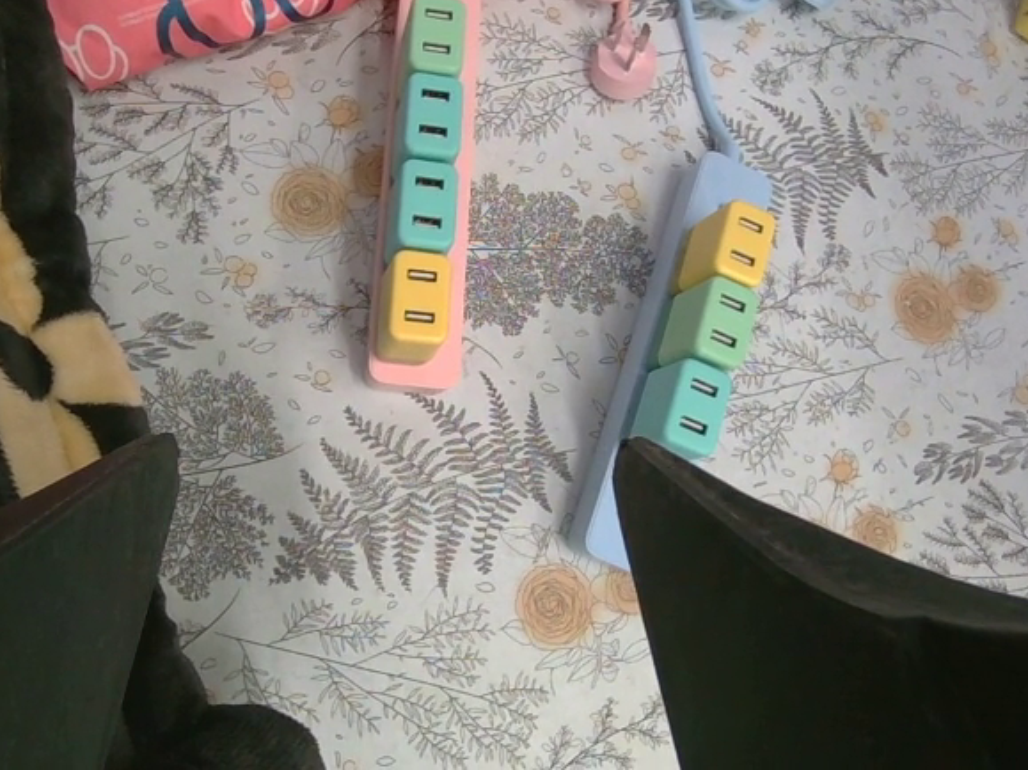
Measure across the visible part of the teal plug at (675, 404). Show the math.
Real size ≈ 3.6 cm
Opposite edges: (642, 394), (722, 418)
Size in the image = √((722 − 642)² + (418 − 394)²) = 84 px
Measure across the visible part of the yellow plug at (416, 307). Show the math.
Real size ≈ 2.8 cm
Opposite edges: (381, 303), (448, 312)
Size in the image = √((448 − 381)² + (312 − 303)²) = 68 px
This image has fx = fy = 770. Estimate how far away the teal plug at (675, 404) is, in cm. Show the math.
Distance from the camera = focal length × real size ÷ size in the image = 770 × 3.6 ÷ 84 = 33.0 cm
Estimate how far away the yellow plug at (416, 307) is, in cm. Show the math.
Distance from the camera = focal length × real size ÷ size in the image = 770 × 2.8 ÷ 68 = 31.7 cm
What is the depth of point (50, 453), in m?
0.241
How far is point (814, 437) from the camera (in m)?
0.419
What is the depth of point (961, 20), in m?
0.507
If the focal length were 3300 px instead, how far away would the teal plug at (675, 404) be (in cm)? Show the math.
Distance from the camera = focal length × real size ÷ size in the image = 3300 × 3.6 ÷ 84 = 141.4 cm
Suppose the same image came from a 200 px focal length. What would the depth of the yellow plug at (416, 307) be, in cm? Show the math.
Distance from the camera = focal length × real size ÷ size in the image = 200 × 2.8 ÷ 68 = 8.2 cm
